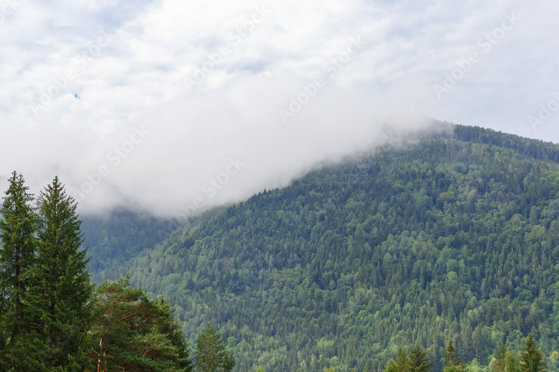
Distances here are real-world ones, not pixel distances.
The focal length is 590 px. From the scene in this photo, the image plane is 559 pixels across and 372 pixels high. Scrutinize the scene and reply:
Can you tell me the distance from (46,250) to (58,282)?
1.97 metres

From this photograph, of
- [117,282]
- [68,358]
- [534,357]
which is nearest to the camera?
[68,358]

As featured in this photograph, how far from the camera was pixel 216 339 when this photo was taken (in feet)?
203

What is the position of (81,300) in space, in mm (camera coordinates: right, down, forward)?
(-11815, 6841, 35124)

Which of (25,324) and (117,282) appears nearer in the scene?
(25,324)

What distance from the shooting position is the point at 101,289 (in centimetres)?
4167

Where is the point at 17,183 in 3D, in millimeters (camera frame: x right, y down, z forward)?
(-15998, -155, 36052)

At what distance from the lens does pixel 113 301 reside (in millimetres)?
42778

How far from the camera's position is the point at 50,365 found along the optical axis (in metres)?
33.2

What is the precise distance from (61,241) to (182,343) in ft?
95.2

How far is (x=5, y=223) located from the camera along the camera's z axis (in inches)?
1390

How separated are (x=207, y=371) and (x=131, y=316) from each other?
18098 millimetres

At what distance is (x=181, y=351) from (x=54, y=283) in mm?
27065

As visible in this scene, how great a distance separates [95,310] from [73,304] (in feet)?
6.60

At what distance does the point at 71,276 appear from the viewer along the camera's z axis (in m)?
34.4

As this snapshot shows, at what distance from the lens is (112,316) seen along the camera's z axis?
132 ft

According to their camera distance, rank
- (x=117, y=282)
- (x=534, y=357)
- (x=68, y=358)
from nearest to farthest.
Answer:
1. (x=68, y=358)
2. (x=117, y=282)
3. (x=534, y=357)

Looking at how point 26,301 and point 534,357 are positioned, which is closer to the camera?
point 26,301

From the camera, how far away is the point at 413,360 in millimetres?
72949

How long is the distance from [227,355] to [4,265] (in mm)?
30769

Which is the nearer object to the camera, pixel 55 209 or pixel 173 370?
pixel 55 209

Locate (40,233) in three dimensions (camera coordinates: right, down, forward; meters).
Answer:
(-14.16, 2.84, 34.99)

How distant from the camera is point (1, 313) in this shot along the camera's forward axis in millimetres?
35374
